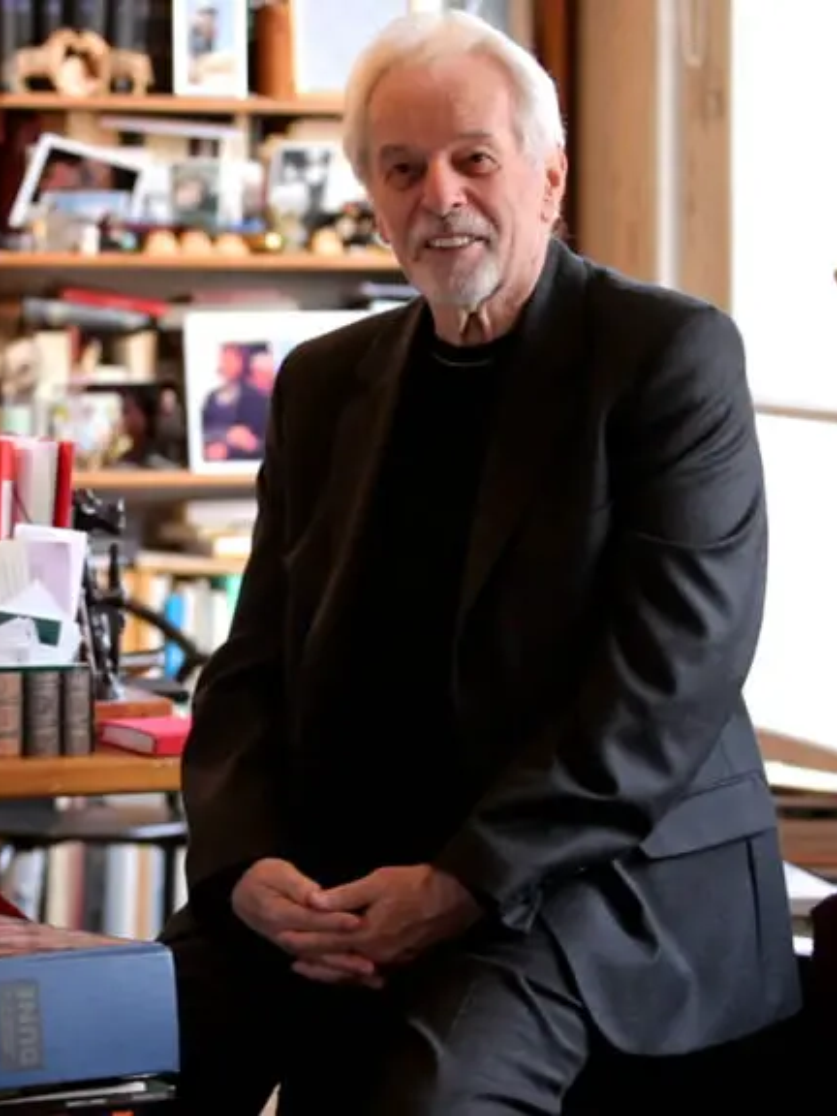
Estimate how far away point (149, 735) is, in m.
2.953
